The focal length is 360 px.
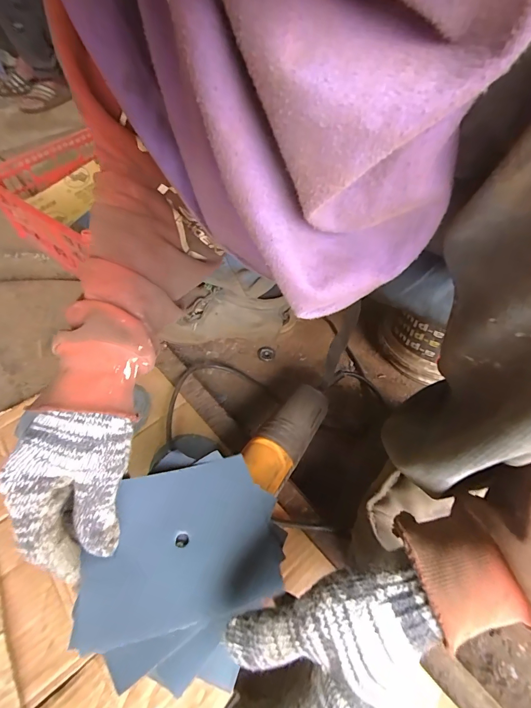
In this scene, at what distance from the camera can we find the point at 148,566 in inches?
10.88

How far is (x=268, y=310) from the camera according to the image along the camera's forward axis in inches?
22.31

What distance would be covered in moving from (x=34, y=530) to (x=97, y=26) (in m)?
0.291

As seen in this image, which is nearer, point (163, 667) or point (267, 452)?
point (163, 667)

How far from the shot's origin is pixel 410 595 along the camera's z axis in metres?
0.215

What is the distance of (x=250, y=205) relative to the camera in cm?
14.6

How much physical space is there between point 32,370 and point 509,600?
61.1cm

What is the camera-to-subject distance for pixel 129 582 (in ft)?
0.871

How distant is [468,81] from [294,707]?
0.320 metres

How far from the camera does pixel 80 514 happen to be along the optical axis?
26.4 cm

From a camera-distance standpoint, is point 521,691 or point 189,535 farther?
point 521,691

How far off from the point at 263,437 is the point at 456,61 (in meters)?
0.351

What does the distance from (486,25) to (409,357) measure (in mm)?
498

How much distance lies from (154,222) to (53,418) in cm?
17.9

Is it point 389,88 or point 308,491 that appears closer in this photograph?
point 389,88

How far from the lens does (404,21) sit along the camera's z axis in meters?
0.100

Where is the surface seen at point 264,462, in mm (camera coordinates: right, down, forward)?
(-1, 116, 382)

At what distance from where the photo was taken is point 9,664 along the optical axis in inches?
12.36

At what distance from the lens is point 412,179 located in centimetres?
12.4

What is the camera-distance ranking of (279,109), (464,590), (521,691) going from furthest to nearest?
1. (521,691)
2. (464,590)
3. (279,109)

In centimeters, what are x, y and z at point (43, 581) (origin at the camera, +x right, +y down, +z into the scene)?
(-22.4, 22.9, 36.1)

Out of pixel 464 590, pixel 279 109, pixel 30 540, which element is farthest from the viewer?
pixel 30 540

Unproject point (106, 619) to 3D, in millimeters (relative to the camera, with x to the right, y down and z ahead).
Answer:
(-109, 182, 246)
